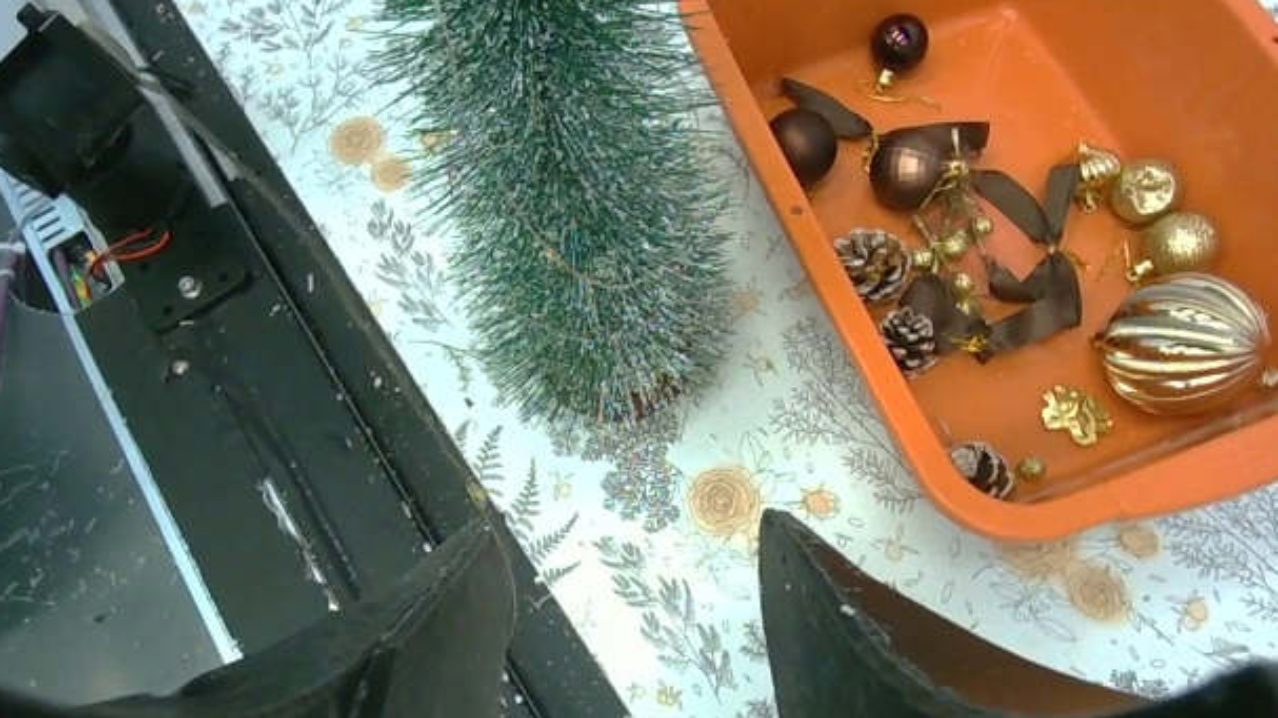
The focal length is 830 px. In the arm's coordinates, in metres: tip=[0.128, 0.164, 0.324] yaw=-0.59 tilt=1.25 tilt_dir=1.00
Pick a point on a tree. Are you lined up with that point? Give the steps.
Tree: pixel (535, 49)
Going straight down, the gripper lands at: (679, 679)
Offset right in the image ≈ -0.035 m
Offset up in the image ≈ 0.179 m
Image right, in the arm's axes = (cos(yaw), sin(yaw)) = (cos(-0.59), sin(-0.59)) = (0.831, -0.556)
Image up, in the arm's axes = (-sin(yaw), cos(yaw)) = (0.556, 0.831)
Move = offset right × image right + offset up × image up = -0.035 × (0.831, -0.556) + 0.179 × (0.556, 0.831) = (0.070, 0.168) m
Goal = tip + move = (0.128, 0.164) + (0.070, 0.168) = (0.198, 0.332) m
Length of the move = √(0.070² + 0.168²) = 0.182 m
Lined up (within 0.02 m)? 0.182 ≥ 0.02, so no
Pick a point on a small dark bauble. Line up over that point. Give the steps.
Small dark bauble: pixel (807, 137)
Going straight down, the gripper lands at: (679, 679)
Offset right in the image ≈ 0.086 m
Offset up in the image ≈ 0.304 m
Image right, in the arm's axes = (cos(yaw), sin(yaw)) = (cos(-0.59), sin(-0.59)) = (0.831, -0.556)
Image up, in the arm's axes = (-sin(yaw), cos(yaw)) = (0.556, 0.831)
Move = offset right × image right + offset up × image up = 0.086 × (0.831, -0.556) + 0.304 × (0.556, 0.831) = (0.240, 0.205) m
Goal = tip + move = (0.128, 0.164) + (0.240, 0.205) = (0.368, 0.369) m
Length of the move = √(0.240² + 0.205²) = 0.316 m
Lined up to begin with (within 0.02 m)? 0.316 ≥ 0.02, so no
